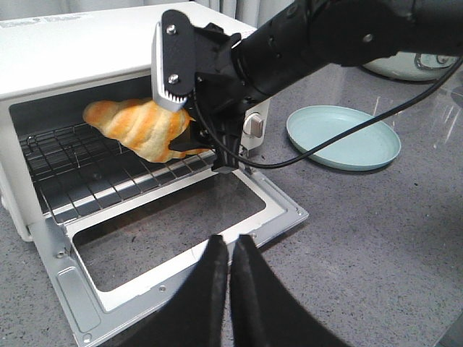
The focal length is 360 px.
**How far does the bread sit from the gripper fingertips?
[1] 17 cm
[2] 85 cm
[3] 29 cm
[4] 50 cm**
3

